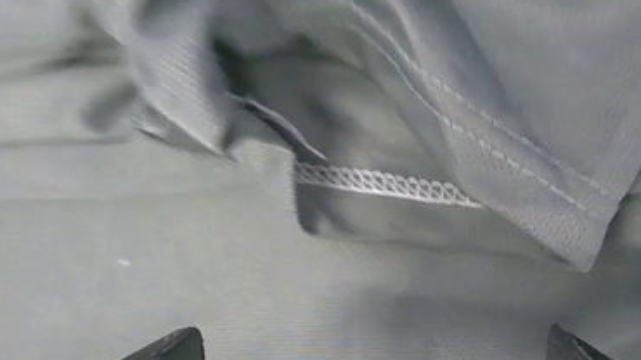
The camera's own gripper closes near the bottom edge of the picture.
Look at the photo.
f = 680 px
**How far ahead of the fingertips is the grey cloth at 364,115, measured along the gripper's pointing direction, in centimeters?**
about 6.5 centimetres

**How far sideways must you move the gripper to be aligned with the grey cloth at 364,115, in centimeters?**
left 0.3 centimetres

